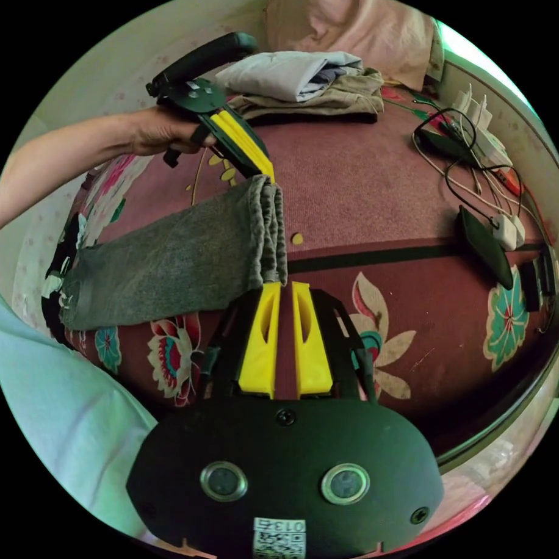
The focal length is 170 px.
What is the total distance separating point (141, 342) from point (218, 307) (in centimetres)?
29.1

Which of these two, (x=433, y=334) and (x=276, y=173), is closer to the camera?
(x=433, y=334)

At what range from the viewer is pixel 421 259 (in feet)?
0.82

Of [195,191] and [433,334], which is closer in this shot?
[433,334]

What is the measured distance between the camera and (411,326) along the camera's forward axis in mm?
231

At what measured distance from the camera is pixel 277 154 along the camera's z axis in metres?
0.39

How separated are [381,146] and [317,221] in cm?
31.5

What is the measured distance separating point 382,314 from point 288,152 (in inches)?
17.43

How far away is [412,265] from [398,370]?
187mm

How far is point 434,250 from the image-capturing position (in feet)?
0.81

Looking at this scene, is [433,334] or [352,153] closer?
[433,334]

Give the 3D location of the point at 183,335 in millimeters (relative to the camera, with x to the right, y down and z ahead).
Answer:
(-209, 121, 327)

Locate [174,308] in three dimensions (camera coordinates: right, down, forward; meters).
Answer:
(-0.228, 0.061, 0.328)

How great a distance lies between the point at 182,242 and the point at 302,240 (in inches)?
10.59

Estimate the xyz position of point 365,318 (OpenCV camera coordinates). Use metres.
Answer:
(0.142, 0.064, 0.255)

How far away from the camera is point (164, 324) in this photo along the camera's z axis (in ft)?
1.14

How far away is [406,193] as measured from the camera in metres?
0.28

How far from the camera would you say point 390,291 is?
0.834ft

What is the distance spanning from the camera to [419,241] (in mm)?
257

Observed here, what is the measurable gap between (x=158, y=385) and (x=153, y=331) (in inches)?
5.55

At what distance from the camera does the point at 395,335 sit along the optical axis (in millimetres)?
236
